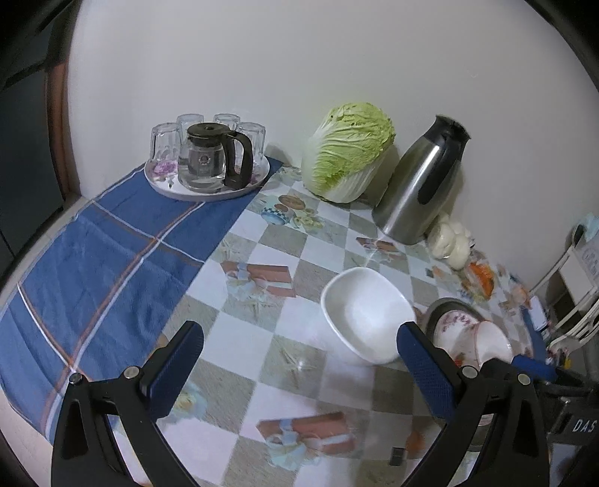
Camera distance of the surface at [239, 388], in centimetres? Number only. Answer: 19.8
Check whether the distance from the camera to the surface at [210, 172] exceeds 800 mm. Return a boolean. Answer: false
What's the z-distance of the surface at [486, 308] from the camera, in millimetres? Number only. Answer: 392
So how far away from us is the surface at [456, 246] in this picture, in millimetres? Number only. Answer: 414
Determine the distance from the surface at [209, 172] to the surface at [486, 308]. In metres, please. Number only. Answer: 0.654
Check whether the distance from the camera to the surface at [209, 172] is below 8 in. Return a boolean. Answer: false
